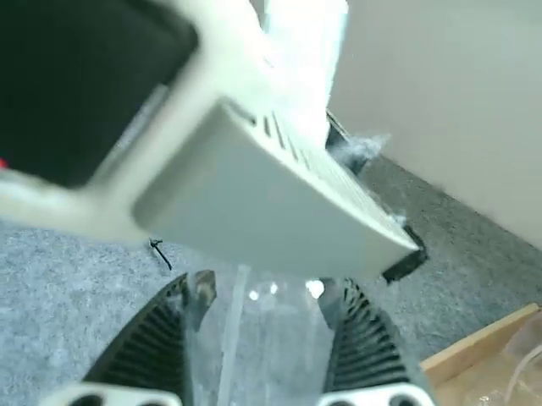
Please report the distance between the lens and the point at (400,319).
roughly 306 mm
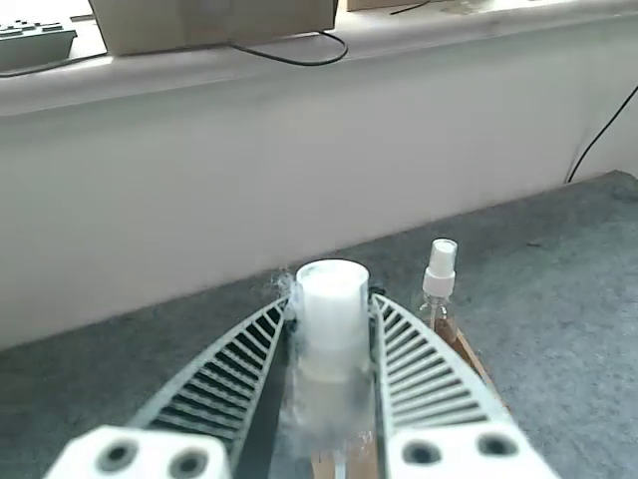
Please report the distance between the lens and the point at (27,441).
roughly 387 mm
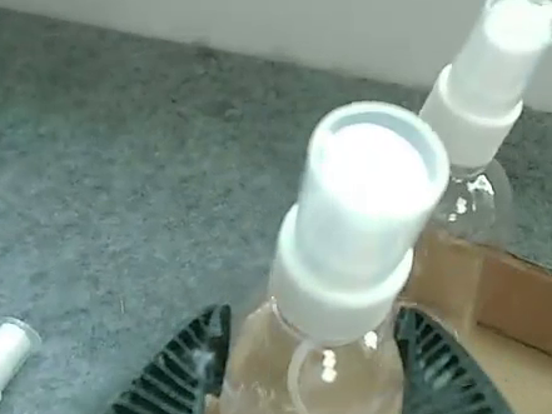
Please report the distance between the lens and the point at (233,168).
roughly 305 mm
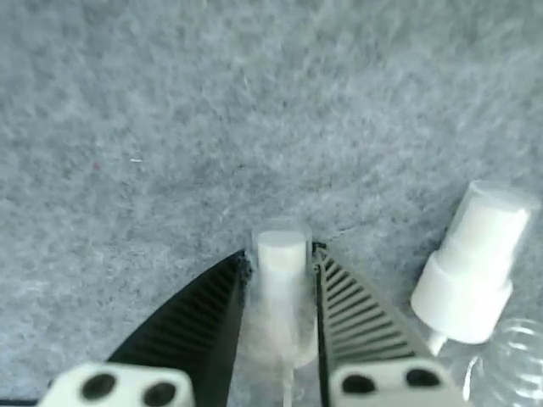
Please report the distance between the lens and the point at (456,331).
roughly 101 mm
